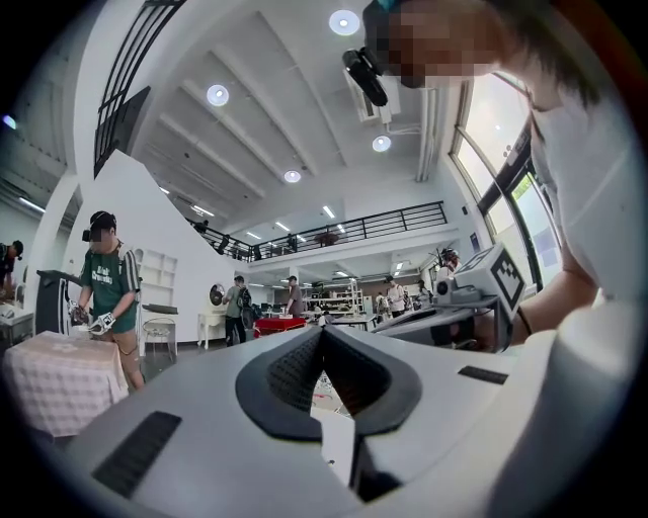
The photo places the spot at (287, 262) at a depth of 5.5 m.
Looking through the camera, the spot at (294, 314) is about 3.3 m away.
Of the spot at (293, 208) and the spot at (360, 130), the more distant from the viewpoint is the spot at (293, 208).
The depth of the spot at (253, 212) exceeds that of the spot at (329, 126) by 2.7 m.
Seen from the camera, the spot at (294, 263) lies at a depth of 5.4 m.
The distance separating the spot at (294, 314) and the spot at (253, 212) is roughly 5.1 m.
